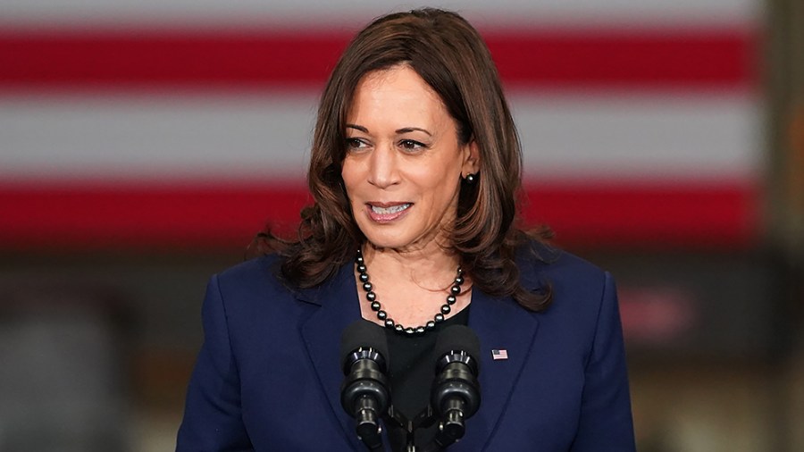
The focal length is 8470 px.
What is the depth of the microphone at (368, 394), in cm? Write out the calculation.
Edges: (369, 321), (369, 450)
True size across the view ≈ 13.1 cm
Apparent size = 450 - 321 = 129 px
Depth = focal length × true size / apparent size = 8470 × 13.1 / 129 = 860.1 cm
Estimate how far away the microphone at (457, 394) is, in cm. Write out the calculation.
Edges: (453, 324), (453, 443)
True size across the view ≈ 12.0 cm
Apparent size = 443 - 324 = 119 px
Depth = focal length × true size / apparent size = 8470 × 12.0 / 119 = 854.1 cm
